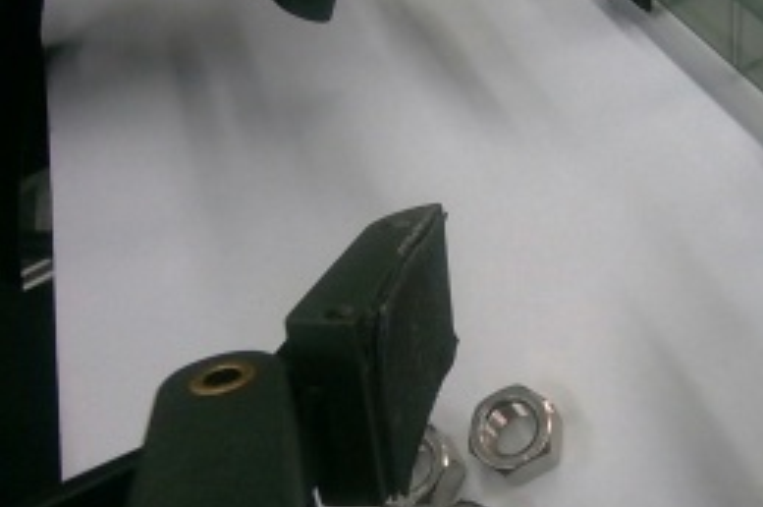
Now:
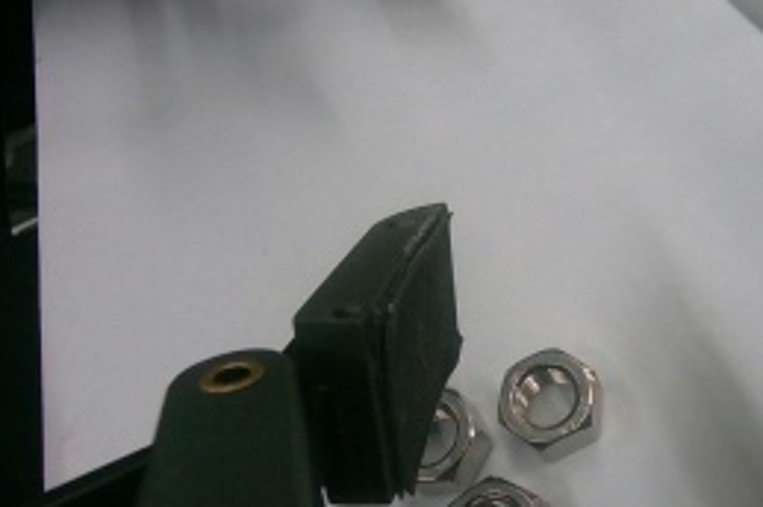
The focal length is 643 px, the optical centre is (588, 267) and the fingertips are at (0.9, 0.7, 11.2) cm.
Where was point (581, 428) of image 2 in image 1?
[540, 455]
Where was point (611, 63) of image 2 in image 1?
[572, 122]
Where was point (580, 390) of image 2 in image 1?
[540, 421]
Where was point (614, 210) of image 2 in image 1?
[573, 257]
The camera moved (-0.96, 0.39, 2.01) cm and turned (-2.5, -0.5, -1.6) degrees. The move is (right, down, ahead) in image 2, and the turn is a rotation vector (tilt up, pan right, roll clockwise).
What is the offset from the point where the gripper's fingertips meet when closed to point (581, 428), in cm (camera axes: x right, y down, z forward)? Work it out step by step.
Same point in image 1: (540, 455)
Lens distortion: small
Corrected for the turn = (540, 455) rotated by (2.5, 0.5, 1.6) degrees = (541, 423)
Disparity in x = 541 - 581 = -40 px
Pixels from centre = 541 - 588 = -47 px
Depth = (focal length * move right - pixels from centre * move ahead) / disparity = (643 * (-0.96) - (-47) * 2.01) / (-40) = (-617.28 - (-94.47)) / (-40) = -522.81 / (-40) = 13.1 cm
Right of the camera = (x - centre x) * depth / focal length = (581 - 588) * 13.1 / 643 = -0.1 cm
Down from the camera = (y - centre y) * depth / focal length = (428 - 267) * 13.1 / 643 = 3.3 cm
Offset = (right, down, depth) - fingertips = (-0.1, 3.3, 13.1) - (0.9, 0.7, 11.2) = (-1.0, 2.6, 1.9) cm
Between the fingers? no
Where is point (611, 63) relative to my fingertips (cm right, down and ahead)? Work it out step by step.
Same point in image 1: (572, 122)
Lens distortion: small
Corrected for the turn = (572, 122) rotated by (2.5, 0.5, 1.6) degrees = (582, 92)
Disparity in x = 582 - 611 = -29 px
Pixels from centre = 582 - 588 = -6 px
Depth = (focal length * move right - pixels from centre * move ahead) / disparity = (643 * (-0.96) - (-6) * 2.01) / (-29) = (-617.28 - (-12.06)) / (-29) = -605.22 / (-29) = 20.9 cm
Right of the camera = (x - centre x) * depth / focal length = (611 - 588) * 20.9 / 643 = 0.7 cm
Down from the camera = (y - centre y) * depth / focal length = (63 - 267) * 20.9 / 643 = -6.6 cm
Offset = (right, down, depth) - fingertips = (0.7, -6.6, 20.9) - (0.9, 0.7, 11.2) = (-0.2, -7.3, 9.7) cm
Between the fingers? no
